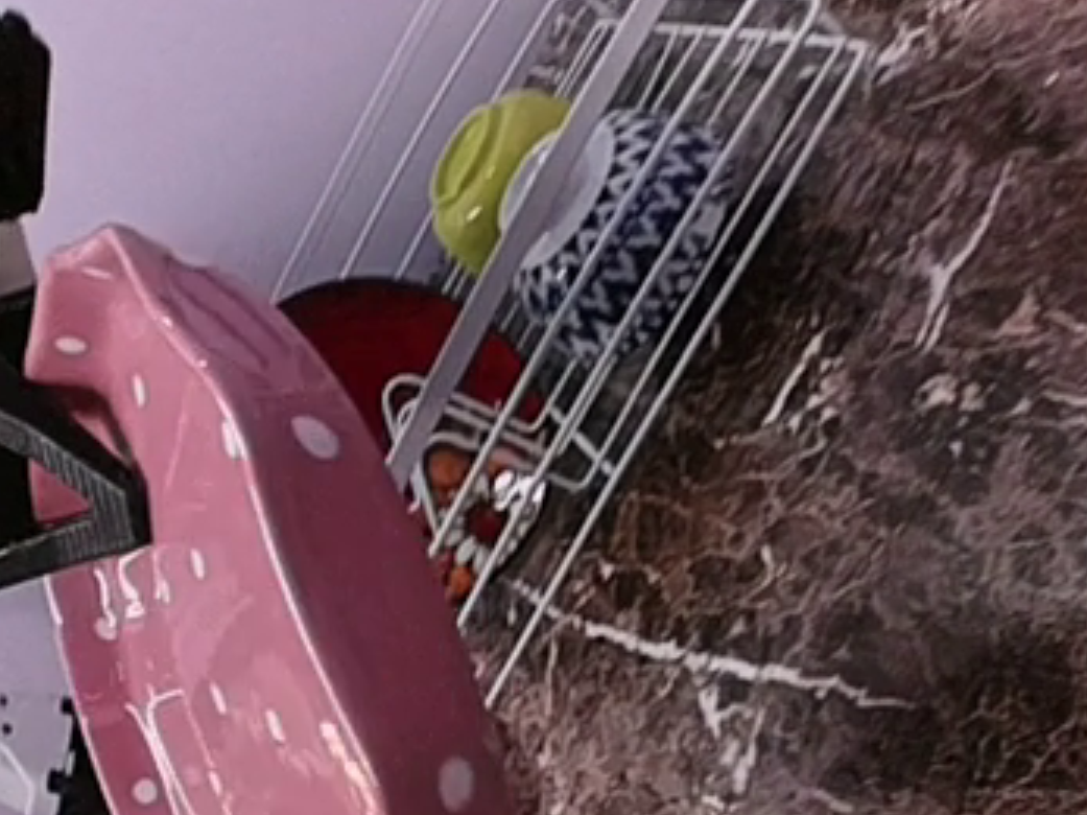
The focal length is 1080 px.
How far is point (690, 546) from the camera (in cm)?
40.1
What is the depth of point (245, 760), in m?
0.20
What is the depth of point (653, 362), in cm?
44.3
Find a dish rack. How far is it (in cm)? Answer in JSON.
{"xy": [656, 7], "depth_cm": 32.3}
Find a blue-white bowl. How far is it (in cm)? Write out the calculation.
Position in the image: (587, 220)
Endpoints: (567, 353), (687, 126)
Apparent size = √((687 - 567)² + (353 - 126)²) = 257 px
Actual size ≈ 10.3 cm
Distance from the camera = focal length × actual size / apparent size = 1080 × 10.3 / 257 = 43.3 cm
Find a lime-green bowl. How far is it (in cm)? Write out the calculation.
Position in the image: (483, 158)
Endpoints: (445, 244), (528, 92)
Apparent size = √((528 - 445)² + (244 - 92)²) = 173 px
Actual size ≈ 8.8 cm
Distance from the camera = focal length × actual size / apparent size = 1080 × 8.8 / 173 = 54.9 cm
